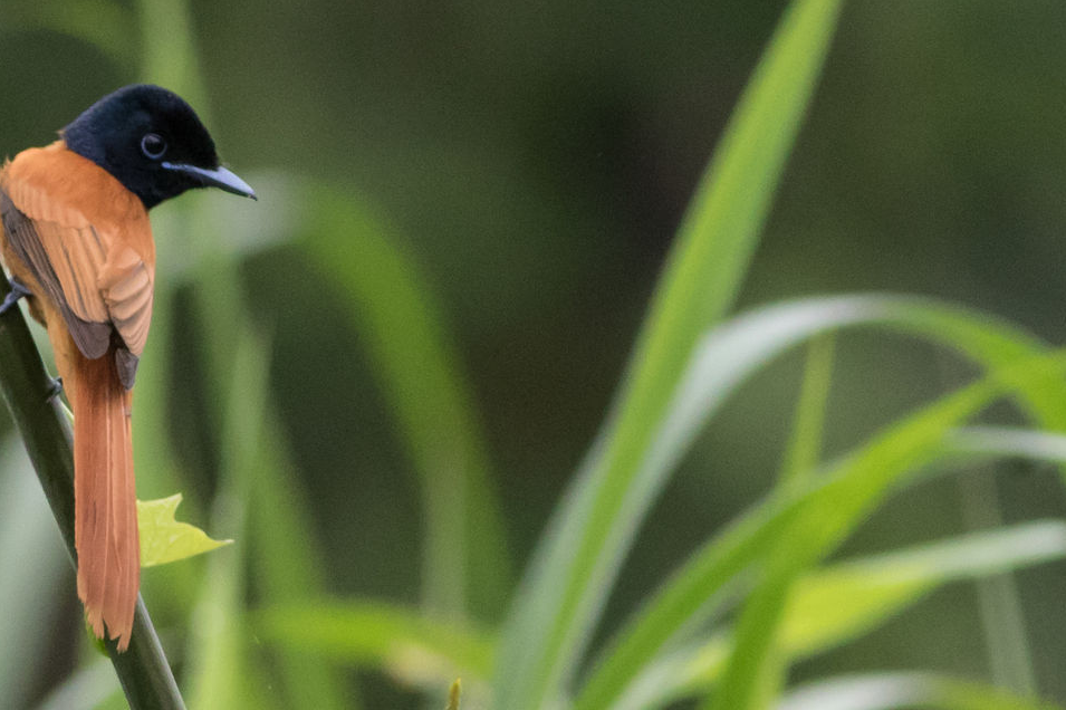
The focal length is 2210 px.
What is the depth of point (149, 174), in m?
0.68
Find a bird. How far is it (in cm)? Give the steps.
Position in the image: (101, 299)
Edge pixels: (95, 632), (105, 98)
Size in pixels = sqrt((105 - 95)^2 + (632 - 98)^2) = 534 px
Physical size: about 15.8 cm
Depth = focal length * physical size / size in pixels = 2210 * 15.8 / 534 = 65.4 cm
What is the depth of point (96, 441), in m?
0.61
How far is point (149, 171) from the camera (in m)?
0.68
